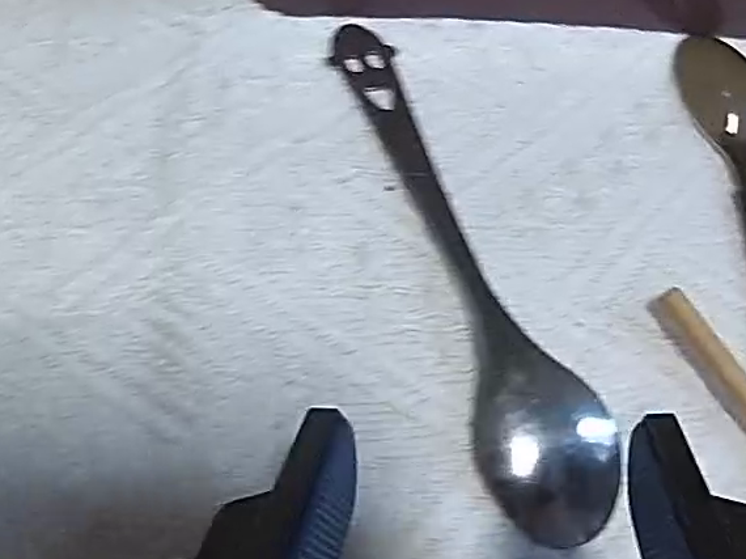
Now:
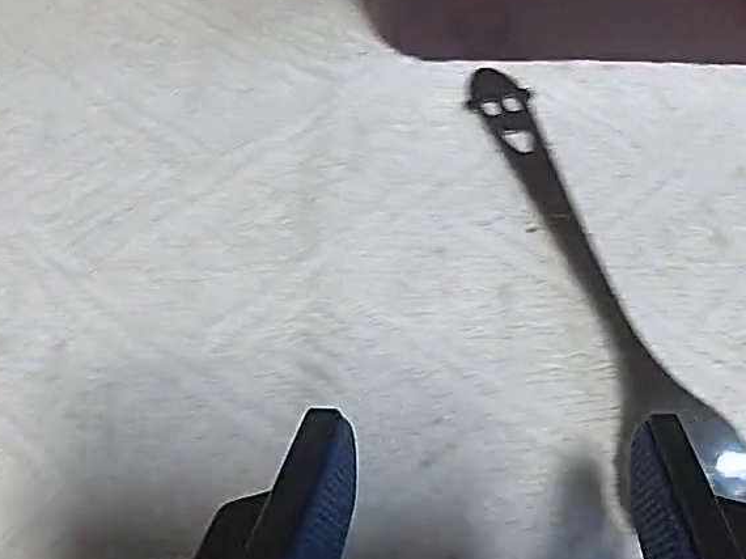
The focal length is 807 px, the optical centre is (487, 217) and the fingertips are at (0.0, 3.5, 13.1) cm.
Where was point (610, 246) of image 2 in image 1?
[469, 205]
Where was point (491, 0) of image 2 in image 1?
out of view
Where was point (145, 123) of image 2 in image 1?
[8, 77]
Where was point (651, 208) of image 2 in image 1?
[513, 169]
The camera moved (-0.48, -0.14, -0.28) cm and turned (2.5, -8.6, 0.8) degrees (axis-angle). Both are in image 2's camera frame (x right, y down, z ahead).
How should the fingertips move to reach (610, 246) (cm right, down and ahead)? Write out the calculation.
In image 1: (469, 205)
Lens distortion: small
Without the rotation = (469, 205) rotated by (-2.5, 8.6, -0.8) degrees = (591, 240)
Disparity in x = 591 - 610 = -19 px
Pixels from centre = 591 - 487 = 104 px
Depth = (focal length · move right - pixels from centre · move ahead) / disparity = (807 · (-0.48) - 104 · (-0.28)) / (-19) = (-387.36 - (-29.12)) / (-19) = -358.24 / (-19) = 18.9 cm
Right of the camera = (x - centre x) · depth / focal length = (610 - 487) · 18.9 / 807 = 2.9 cm
Down from the camera = (y - centre y) · depth / focal length = (246 - 217) · 18.9 / 807 = 0.7 cm
Offset = (right, down, depth) - fingertips = (2.9, 0.7, 18.9) - (0.0, 3.5, 13.1) = (2.9, -2.8, 5.8) cm
Between the fingers? no
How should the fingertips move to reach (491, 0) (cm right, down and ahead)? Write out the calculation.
In image 1: out of view, so can't triangulate
Depth by eye ≈ 19.8 cm
Right of the camera ≈ 0.1 cm
Down from the camera ≈ -5.5 cm
Offset = (right, down, depth) - fingertips = (0.1, -5.5, 19.8) - (0.0, 3.5, 13.1) = (0.1, -9.0, 6.7) cm
Between the fingers? no
